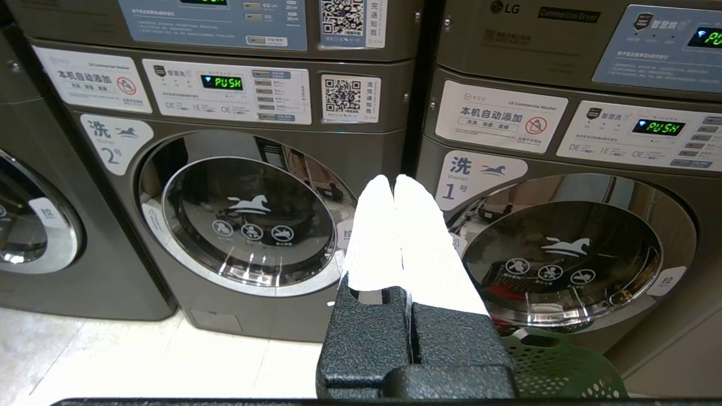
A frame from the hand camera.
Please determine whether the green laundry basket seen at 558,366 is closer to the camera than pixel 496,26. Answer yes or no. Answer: No.
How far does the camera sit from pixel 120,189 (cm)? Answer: 83.8 cm.
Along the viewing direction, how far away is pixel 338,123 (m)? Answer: 0.671 m.
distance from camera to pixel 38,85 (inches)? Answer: 28.2 in.
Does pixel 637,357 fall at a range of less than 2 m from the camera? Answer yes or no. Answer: Yes.
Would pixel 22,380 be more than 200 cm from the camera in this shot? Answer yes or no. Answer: No.
